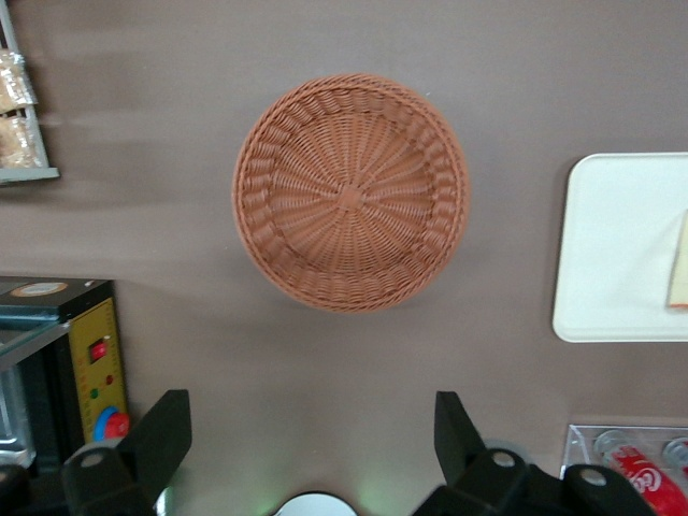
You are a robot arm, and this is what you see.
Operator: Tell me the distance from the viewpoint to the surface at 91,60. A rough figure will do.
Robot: 21 in
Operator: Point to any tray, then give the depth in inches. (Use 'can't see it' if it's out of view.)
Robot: 613,247, 23 in
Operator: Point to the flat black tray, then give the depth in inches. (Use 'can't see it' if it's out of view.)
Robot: can't see it
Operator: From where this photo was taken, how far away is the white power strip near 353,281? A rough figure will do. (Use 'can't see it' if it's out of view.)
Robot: can't see it
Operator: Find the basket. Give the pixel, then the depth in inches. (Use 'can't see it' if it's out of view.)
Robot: 353,191, 22 in
